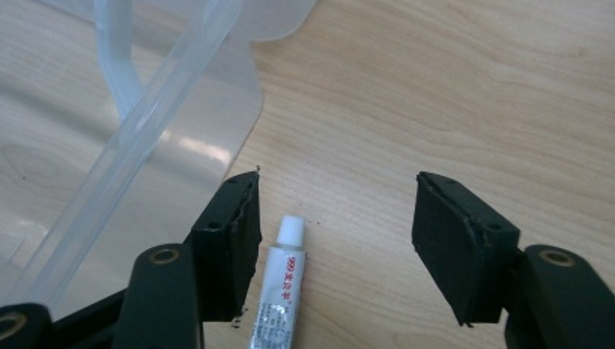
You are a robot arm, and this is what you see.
Camera distance of point column 83, row 304?
(A) 95 millimeters
(B) 133 millimeters
(C) 188 millimeters
C
Is point column 435, row 59 or the tube @ column 280, row 295 the nearer one?
(A) the tube @ column 280, row 295
(B) point column 435, row 59
A
Can you tell me which is farther away, point column 65, row 169 or point column 199, row 69?
(A) point column 65, row 169
(B) point column 199, row 69
A
Distance of point column 280, row 32 from camera < 400 millimeters?
(A) Yes
(B) No
A
For this image, determine the depth of point column 591, row 24.
(A) 145 millimeters
(B) 91 millimeters
(C) 230 millimeters
(D) 57 millimeters
C
What is the depth value of point column 549, row 236?
(A) 280 millimeters
(B) 190 millimeters
(C) 611 millimeters
(D) 414 millimeters
B
